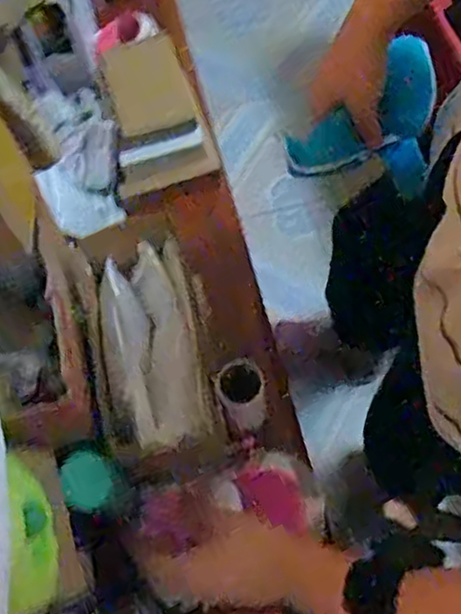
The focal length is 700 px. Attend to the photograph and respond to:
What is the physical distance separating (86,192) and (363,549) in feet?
1.594

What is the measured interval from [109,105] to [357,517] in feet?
1.755

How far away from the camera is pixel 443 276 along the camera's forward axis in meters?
0.499

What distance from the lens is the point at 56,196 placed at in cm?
79.6

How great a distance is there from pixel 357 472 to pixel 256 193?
0.348 m

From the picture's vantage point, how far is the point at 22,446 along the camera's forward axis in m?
0.524

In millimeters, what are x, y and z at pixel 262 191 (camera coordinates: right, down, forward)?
(39, -147, 853)

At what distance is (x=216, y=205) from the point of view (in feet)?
2.764

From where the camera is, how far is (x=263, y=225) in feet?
2.918

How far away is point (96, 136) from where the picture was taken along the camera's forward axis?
0.809m

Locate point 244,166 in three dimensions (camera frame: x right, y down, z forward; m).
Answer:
(0.017, -0.177, 0.845)

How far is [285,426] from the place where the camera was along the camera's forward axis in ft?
2.350

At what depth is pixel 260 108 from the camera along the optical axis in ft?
2.727

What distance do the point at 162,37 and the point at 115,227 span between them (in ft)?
0.800

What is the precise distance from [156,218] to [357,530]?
16.08 inches

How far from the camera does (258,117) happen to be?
83.7 centimetres

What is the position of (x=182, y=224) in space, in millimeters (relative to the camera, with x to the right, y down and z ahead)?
(-58, -104, 841)
